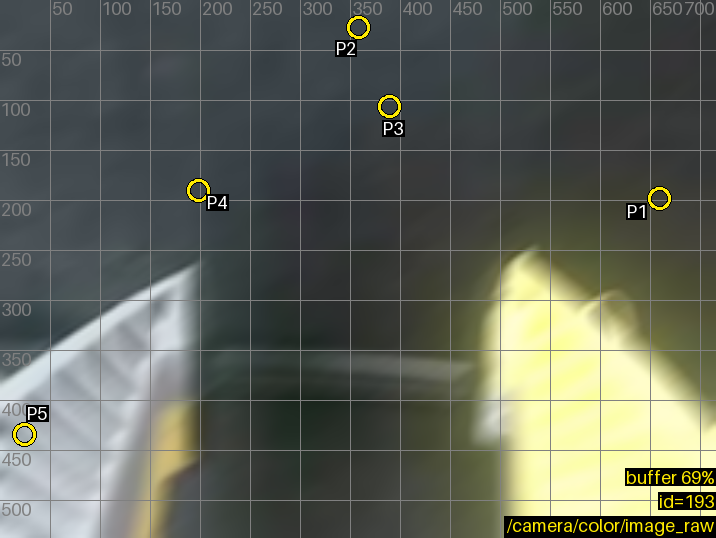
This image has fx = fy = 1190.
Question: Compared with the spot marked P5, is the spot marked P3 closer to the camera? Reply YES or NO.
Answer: NO

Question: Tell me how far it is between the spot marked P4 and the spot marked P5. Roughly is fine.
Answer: Approximately 4 centimetres.

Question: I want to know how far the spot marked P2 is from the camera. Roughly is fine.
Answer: 14 centimetres from the camera.

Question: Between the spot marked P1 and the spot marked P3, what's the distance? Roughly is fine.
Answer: It comes to 3 centimetres.

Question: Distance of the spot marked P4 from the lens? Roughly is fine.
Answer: 14 centimetres, roughly.

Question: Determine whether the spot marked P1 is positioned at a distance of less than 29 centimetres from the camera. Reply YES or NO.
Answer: YES

